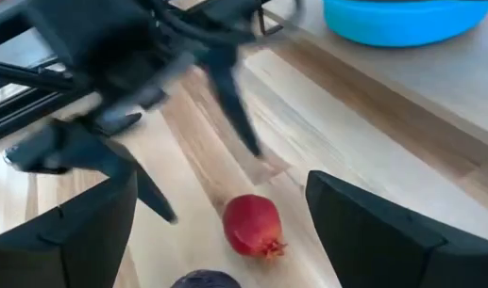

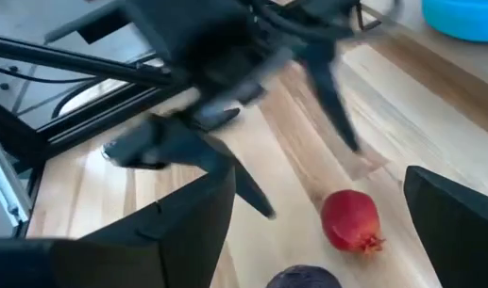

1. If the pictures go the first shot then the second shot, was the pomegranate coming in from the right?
no
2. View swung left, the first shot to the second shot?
yes
